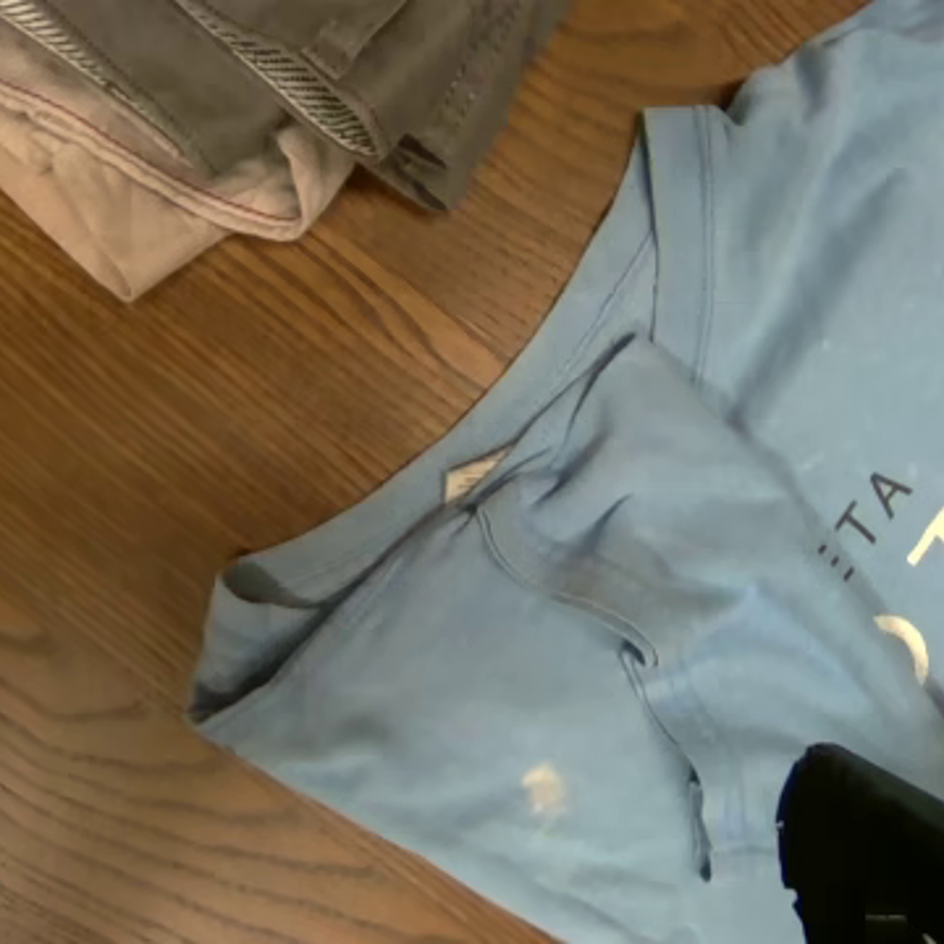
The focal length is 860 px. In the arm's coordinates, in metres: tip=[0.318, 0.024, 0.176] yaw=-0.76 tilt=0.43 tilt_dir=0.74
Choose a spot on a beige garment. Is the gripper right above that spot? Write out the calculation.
Beige garment: pixel (87, 169)
Where the gripper would land: (365, 563)
Offset right in the picture: about -0.083 m
Offset up in the picture: about 0.119 m
Picture right, in the arm's axes = (cos(yaw), sin(yaw)) = (cos(-0.76), sin(-0.76)) = (0.725, -0.689)
Picture up, in the arm's axes = (-sin(yaw), cos(yaw)) = (0.689, 0.725)
Move = offset right * picture right + offset up * picture up = -0.083 * (0.725, -0.689) + 0.119 * (0.689, 0.725) = (0.022, 0.143) m
Target = tip + move = (0.318, 0.024) + (0.022, 0.143) = (0.340, 0.167) m
Length of the move = sqrt(0.022^2 + 0.143^2) = 0.145 m
Lined up (within 0.02 m)? 0.145 >= 0.02, so no
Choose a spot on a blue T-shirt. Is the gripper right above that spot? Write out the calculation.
Blue T-shirt: pixel (811, 510)
Where the gripper would land: (365, 563)
Offset right in the picture: about 0.145 m
Offset up in the picture: about 0.018 m
Picture right, in the arm's axes = (cos(yaw), sin(yaw)) = (cos(-0.76), sin(-0.76)) = (0.725, -0.689)
Picture up, in the arm's axes = (-sin(yaw), cos(yaw)) = (0.689, 0.725)
Move = offset right * picture right + offset up * picture up = 0.145 * (0.725, -0.689) + 0.018 * (0.689, 0.725) = (0.118, -0.087) m
Target = tip + move = (0.318, 0.024) + (0.118, -0.087) = (0.436, -0.063) m
Length of the move = sqrt(0.118^2 + (-0.087)^2) = 0.147 m
Lined up (within 0.02 m)? 0.147 >= 0.02, so no
